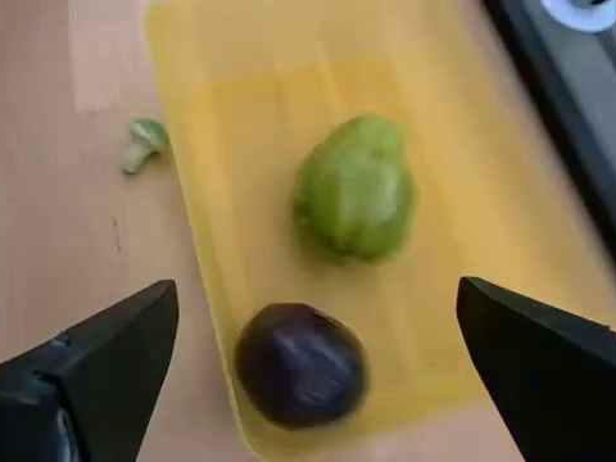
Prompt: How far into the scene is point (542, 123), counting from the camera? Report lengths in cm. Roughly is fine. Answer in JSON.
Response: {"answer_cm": 34}

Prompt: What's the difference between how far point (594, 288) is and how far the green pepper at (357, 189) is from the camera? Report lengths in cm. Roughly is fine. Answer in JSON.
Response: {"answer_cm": 7}

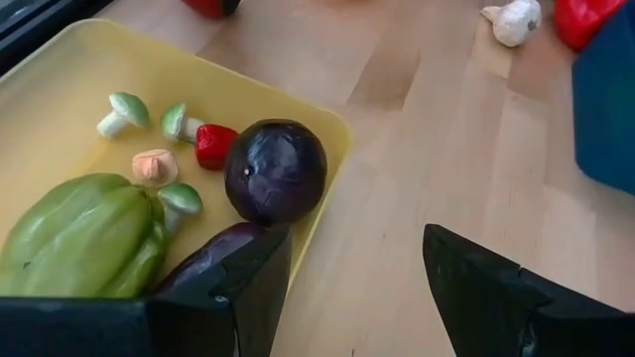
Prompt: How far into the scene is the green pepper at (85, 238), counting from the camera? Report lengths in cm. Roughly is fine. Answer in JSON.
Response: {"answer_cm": 15}

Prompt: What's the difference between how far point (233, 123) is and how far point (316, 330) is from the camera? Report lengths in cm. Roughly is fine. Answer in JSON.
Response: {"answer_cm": 5}

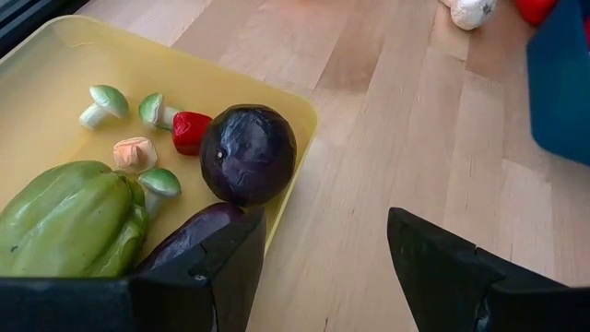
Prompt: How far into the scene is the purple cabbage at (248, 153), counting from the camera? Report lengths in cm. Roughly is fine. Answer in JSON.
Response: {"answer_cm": 18}

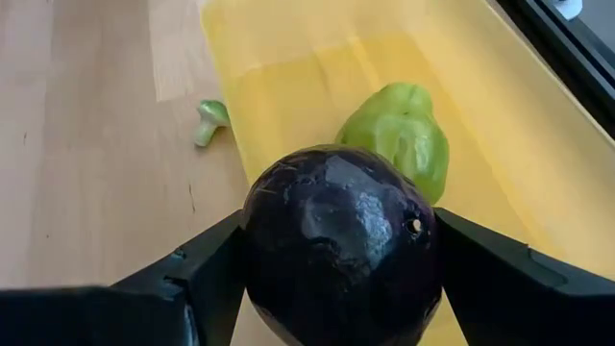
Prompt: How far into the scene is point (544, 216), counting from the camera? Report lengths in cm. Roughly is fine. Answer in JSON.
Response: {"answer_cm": 22}

